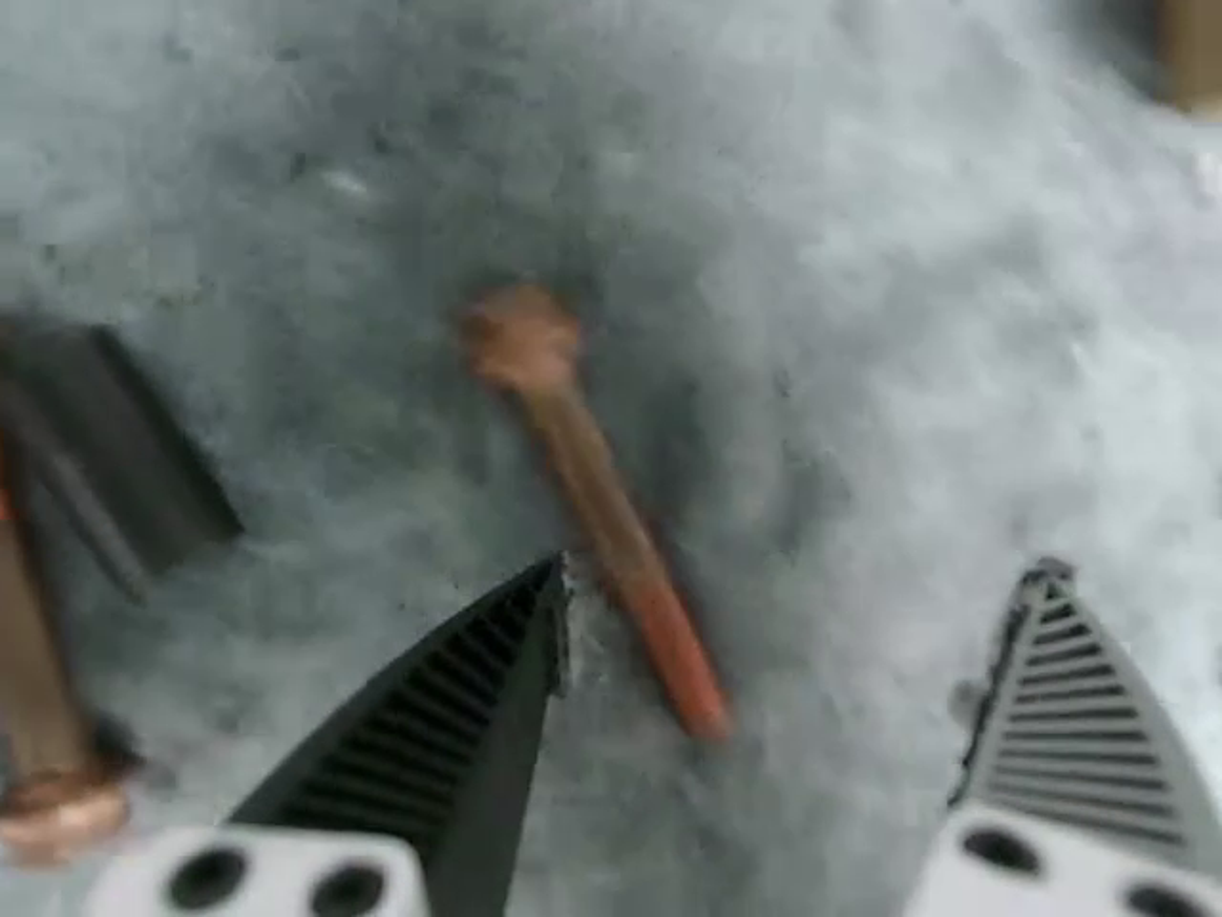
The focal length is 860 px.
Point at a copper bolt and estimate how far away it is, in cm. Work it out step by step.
Location: (592, 507)
Opposite edges: (493, 293), (717, 675)
Apparent span = √((717 − 493)² + (675 − 293)²) = 443 px
Real span ≈ 6.9 cm
Depth = focal length × real span / apparent span = 860 × 6.9 / 443 = 13.4 cm
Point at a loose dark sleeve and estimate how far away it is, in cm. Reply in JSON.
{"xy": [105, 459], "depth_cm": 11.0}
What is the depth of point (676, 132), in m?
0.131
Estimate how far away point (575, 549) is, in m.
0.133
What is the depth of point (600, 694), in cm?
13.6
